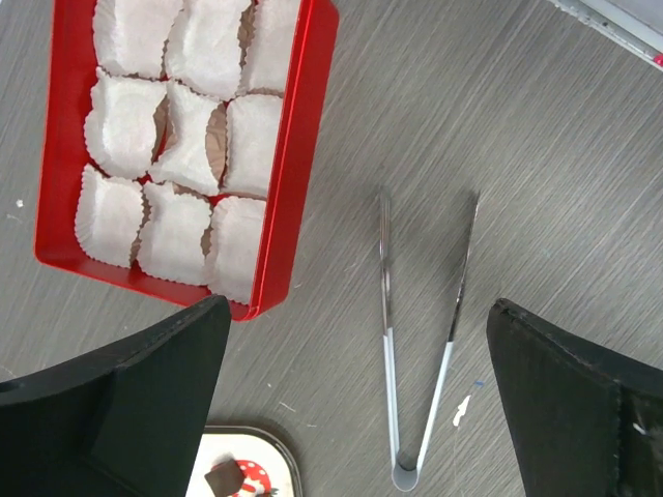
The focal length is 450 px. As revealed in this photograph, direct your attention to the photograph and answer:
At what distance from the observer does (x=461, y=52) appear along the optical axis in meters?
0.323

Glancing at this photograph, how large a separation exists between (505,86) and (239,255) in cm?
24.5

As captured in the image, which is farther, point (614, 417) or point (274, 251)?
point (274, 251)

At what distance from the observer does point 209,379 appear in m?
0.138

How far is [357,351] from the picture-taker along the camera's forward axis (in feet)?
1.219

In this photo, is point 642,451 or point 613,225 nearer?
point 642,451

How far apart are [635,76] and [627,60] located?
0.039ft

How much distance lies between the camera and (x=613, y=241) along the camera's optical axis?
30.4 centimetres

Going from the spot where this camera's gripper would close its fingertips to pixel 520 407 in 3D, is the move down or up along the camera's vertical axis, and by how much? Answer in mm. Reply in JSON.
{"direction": "down", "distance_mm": 23}

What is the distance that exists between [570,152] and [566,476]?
0.903 feet

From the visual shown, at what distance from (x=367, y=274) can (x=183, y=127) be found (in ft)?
0.640

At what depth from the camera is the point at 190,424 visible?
12.2 centimetres

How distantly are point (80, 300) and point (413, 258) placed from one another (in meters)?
0.328

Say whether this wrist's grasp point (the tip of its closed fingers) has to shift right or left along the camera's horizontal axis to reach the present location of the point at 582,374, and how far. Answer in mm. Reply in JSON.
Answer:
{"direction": "right", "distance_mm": 41}

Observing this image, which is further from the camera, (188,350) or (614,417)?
(188,350)

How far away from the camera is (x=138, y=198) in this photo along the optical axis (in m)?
0.399

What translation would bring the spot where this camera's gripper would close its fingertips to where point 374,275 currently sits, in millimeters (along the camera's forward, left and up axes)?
(212, -28, -2)

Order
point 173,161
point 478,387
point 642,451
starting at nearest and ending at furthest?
1. point 642,451
2. point 478,387
3. point 173,161

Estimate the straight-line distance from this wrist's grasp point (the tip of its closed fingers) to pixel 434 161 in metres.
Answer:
0.219

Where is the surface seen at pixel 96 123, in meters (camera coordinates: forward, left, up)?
(0.400, 0.201, 0.107)

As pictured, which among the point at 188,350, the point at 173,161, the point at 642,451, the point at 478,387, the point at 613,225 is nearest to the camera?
the point at 642,451

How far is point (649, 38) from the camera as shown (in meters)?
0.284

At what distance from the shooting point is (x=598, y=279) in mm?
310

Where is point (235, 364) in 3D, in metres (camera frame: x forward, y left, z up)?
(0.408, 0.085, -0.105)

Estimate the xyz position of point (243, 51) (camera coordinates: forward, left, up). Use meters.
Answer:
(0.359, 0.068, 0.155)

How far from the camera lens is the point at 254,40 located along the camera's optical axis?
1.167ft

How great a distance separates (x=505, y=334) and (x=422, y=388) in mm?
248
